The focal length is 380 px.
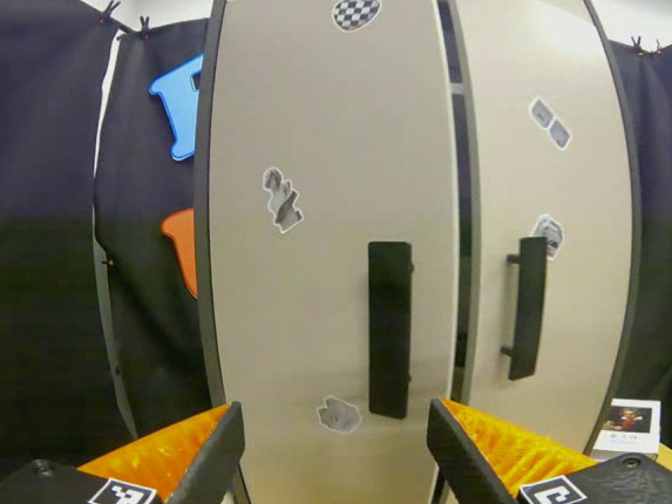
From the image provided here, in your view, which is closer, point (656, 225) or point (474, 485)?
point (474, 485)

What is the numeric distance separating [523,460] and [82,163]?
1055 millimetres

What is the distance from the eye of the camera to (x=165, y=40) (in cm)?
86.5

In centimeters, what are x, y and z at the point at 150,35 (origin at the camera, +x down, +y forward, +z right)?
(-74.7, 86.2, -57.6)

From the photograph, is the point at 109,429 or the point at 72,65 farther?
the point at 109,429

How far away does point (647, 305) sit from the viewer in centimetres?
71.8

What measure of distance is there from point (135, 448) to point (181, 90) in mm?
1049

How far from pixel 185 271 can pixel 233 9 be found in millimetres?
755

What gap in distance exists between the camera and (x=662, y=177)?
68.8 cm

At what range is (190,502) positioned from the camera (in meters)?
0.075

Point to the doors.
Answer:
[337,239]

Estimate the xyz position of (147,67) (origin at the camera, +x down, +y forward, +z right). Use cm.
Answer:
(-61.3, 87.6, -56.3)

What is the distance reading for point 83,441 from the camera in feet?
2.346

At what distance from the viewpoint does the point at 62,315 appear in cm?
73.4

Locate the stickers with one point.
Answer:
[283, 199]

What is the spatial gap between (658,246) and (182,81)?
4.557ft

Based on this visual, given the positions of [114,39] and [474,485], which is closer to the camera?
[474,485]

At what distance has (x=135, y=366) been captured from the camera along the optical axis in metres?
0.951

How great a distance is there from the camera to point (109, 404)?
0.845 m
